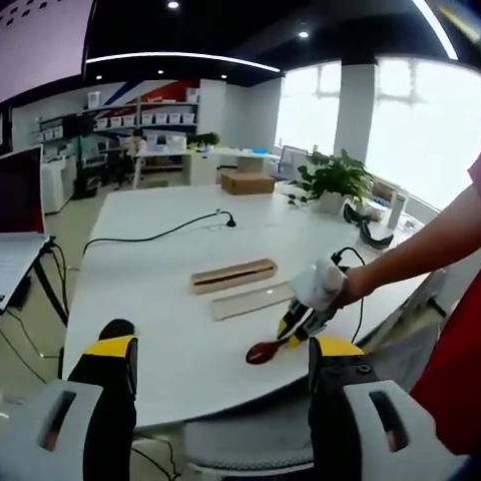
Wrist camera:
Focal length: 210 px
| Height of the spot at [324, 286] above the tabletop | 19 centimetres |
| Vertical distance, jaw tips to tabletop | 25 centimetres |
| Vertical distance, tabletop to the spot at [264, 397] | 0 centimetres |
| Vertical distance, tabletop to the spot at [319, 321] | 10 centimetres |
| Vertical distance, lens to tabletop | 36 centimetres |
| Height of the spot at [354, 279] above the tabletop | 18 centimetres |
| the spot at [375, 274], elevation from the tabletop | 19 centimetres |
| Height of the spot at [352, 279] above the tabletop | 18 centimetres |
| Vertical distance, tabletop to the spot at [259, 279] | 0 centimetres |
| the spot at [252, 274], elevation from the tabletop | 2 centimetres |
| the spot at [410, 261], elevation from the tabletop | 24 centimetres |
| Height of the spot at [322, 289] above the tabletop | 18 centimetres |
